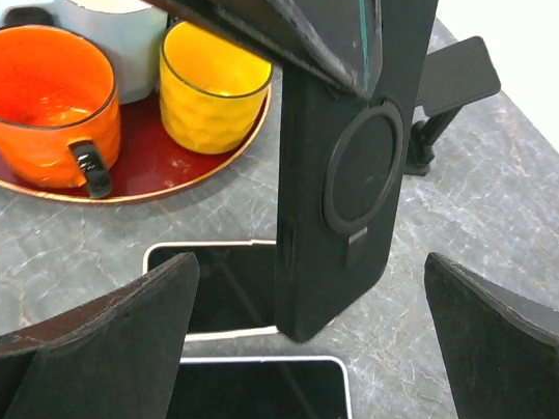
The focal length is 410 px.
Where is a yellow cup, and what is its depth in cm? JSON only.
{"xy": [215, 83], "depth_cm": 39.2}
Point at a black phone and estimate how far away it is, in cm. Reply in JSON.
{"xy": [232, 306], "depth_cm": 31.1}
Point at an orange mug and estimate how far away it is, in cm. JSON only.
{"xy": [51, 86], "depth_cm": 29.9}
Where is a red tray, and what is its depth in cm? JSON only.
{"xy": [155, 168], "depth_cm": 34.7}
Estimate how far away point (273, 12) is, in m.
0.076
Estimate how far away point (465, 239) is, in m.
0.439
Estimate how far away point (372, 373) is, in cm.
33.5
